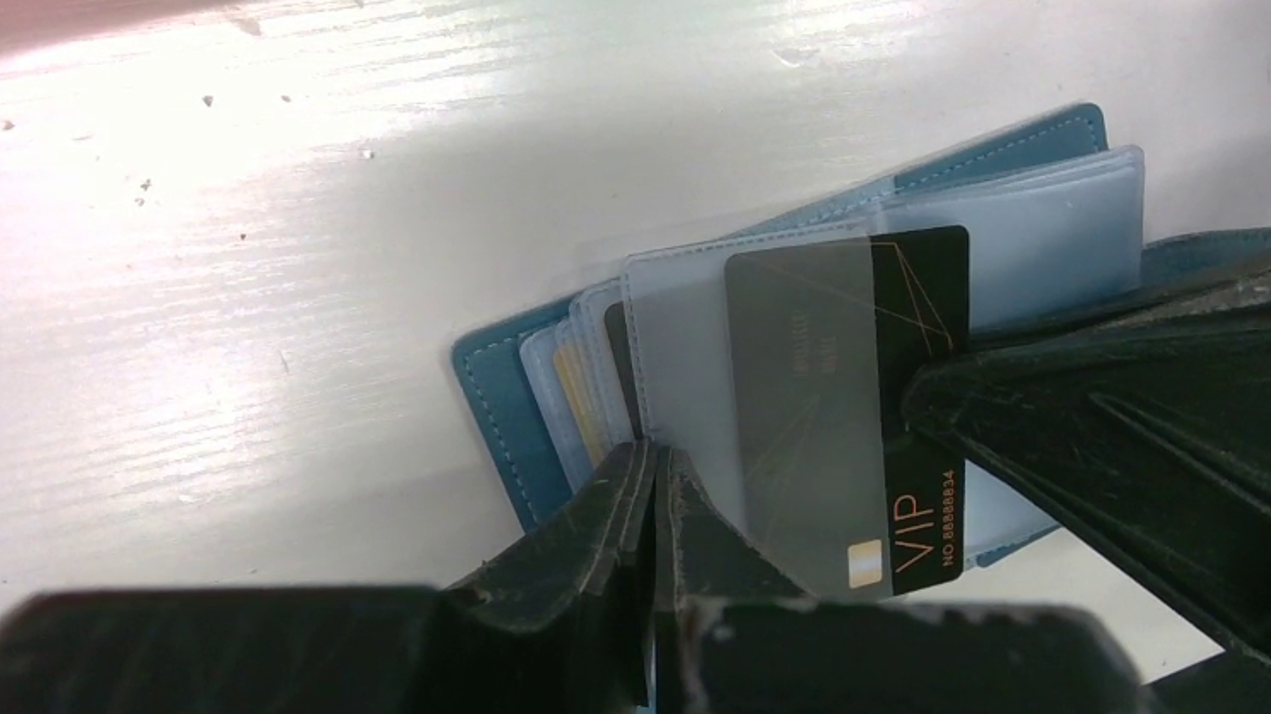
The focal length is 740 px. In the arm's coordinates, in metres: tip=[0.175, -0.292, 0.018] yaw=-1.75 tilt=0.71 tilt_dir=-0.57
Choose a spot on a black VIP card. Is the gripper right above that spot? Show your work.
Black VIP card: pixel (843, 320)
Spot straight below the gripper: (641, 440)
Error right in the image: about 0.040 m
Error up in the image: about 0.027 m
Image right, in the arm's axes = (cos(yaw), sin(yaw)) = (cos(-1.75), sin(-1.75)) = (-0.178, -0.984)
Image up, in the arm's axes = (-sin(yaw), cos(yaw)) = (0.984, -0.178)
Move = error right * image right + error up * image up = 0.040 * (-0.178, -0.984) + 0.027 * (0.984, -0.178) = (0.019, -0.044) m
New position = tip + move = (0.175, -0.292) + (0.019, -0.044) = (0.194, -0.336) m
Distance to move = sqrt(0.019^2 + (-0.044)^2) = 0.048 m
Lined up (within 0.02 m)? 0.048 >= 0.02, so no
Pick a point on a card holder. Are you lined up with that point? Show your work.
Card holder: pixel (1065, 135)
Spot straight below the gripper: (641, 440)
Error right in the image: about 0.104 m
Error up in the image: about 0.066 m
Image right, in the arm's axes = (cos(yaw), sin(yaw)) = (cos(-1.75), sin(-1.75)) = (-0.178, -0.984)
Image up, in the arm's axes = (-sin(yaw), cos(yaw)) = (0.984, -0.178)
Move = error right * image right + error up * image up = 0.104 * (-0.178, -0.984) + 0.066 * (0.984, -0.178) = (0.046, -0.114) m
New position = tip + move = (0.175, -0.292) + (0.046, -0.114) = (0.221, -0.406) m
Distance to move = sqrt(0.046^2 + (-0.114)^2) = 0.123 m
Lined up (within 0.02 m)? 0.123 >= 0.02, so no
